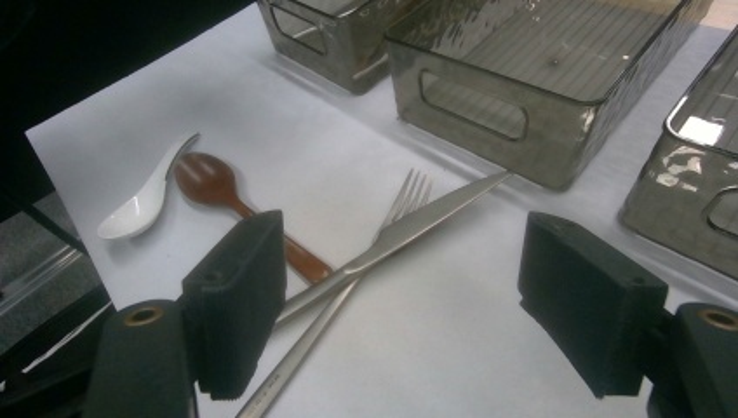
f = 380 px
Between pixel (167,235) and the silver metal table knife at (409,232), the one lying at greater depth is pixel (167,235).
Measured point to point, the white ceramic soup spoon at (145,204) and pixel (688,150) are 36 cm apart.
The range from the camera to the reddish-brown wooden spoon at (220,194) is 30 cm.
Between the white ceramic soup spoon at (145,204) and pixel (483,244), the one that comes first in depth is pixel (483,244).
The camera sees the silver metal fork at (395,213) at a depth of 27 cm.
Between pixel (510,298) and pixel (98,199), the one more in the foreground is pixel (510,298).
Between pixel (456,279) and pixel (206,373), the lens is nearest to pixel (206,373).
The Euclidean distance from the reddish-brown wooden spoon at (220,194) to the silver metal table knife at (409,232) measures 16 cm.
